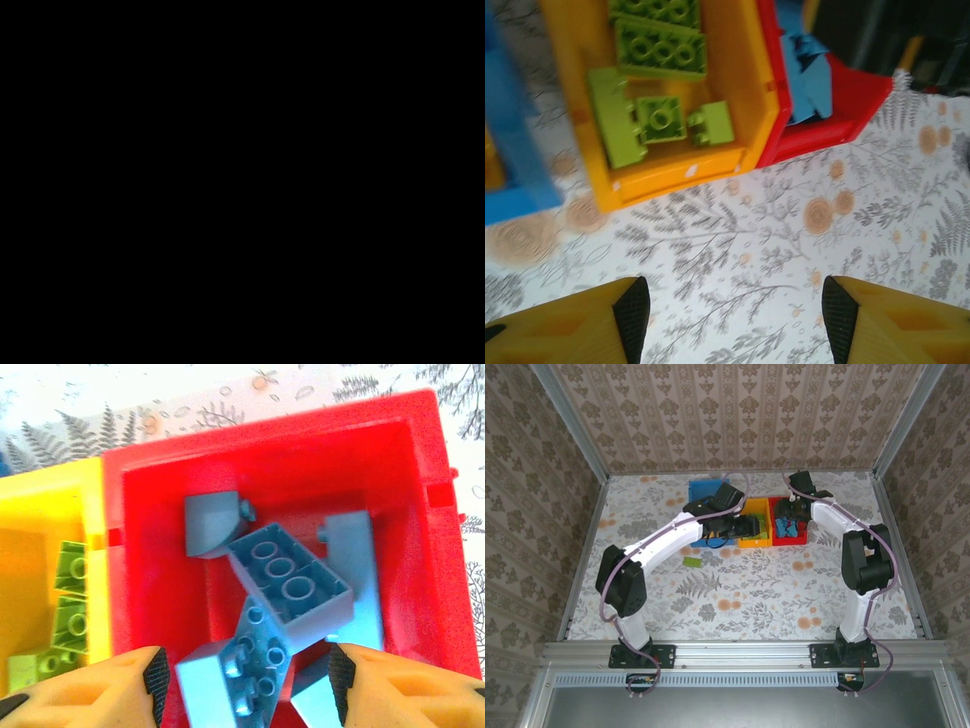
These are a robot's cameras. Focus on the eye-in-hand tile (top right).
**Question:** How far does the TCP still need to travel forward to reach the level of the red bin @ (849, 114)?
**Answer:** 0.204 metres

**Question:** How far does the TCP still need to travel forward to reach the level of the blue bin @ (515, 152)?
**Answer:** 0.035 metres

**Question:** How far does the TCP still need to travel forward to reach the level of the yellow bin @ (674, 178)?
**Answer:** 0.115 metres

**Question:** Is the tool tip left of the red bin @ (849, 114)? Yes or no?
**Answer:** yes

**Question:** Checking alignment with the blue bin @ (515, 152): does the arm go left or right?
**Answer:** left

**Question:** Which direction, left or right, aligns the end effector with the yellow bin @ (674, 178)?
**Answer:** left

